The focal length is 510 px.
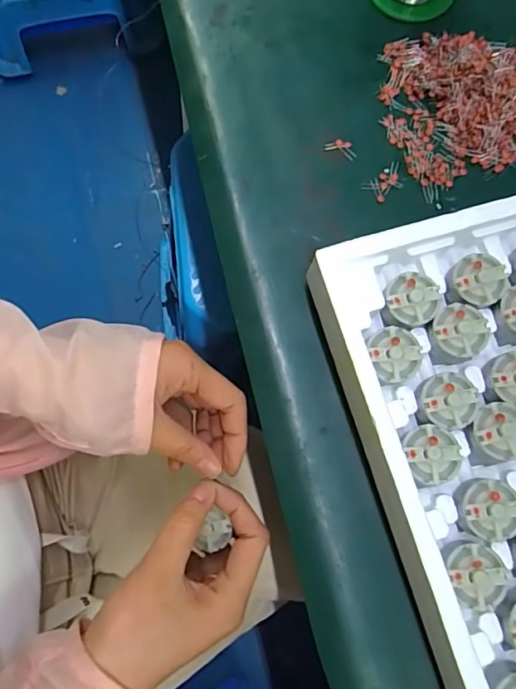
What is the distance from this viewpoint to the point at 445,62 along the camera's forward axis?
36.5cm

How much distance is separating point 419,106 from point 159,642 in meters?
0.38

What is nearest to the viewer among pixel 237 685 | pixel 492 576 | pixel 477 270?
pixel 492 576

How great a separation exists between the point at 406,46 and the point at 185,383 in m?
0.30

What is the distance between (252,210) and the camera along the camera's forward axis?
0.34 m

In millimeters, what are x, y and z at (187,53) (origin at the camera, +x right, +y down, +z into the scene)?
(-51, -212, 371)

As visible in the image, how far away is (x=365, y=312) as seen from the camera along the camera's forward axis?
0.29 metres

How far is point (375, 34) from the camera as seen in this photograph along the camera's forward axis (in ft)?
1.26

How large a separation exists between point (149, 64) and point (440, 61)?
39.36 inches

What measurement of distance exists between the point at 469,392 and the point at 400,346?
0.04 m

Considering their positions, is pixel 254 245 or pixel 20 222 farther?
pixel 20 222

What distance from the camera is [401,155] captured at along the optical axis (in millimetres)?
356

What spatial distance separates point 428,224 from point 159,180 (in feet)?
3.23

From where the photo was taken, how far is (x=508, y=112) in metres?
0.35

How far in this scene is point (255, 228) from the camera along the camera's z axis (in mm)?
339

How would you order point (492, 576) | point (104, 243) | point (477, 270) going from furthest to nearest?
point (104, 243) > point (477, 270) > point (492, 576)

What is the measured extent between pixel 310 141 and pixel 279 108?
0.113 ft

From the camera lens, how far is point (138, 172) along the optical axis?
3.824 ft

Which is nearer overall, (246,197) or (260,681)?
(246,197)

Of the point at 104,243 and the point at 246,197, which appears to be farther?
the point at 104,243

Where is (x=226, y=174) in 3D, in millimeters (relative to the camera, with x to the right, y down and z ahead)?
(-22, -115, 344)

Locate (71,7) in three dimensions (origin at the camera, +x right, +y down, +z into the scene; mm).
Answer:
(-399, -722, 1090)

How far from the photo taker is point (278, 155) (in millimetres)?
355
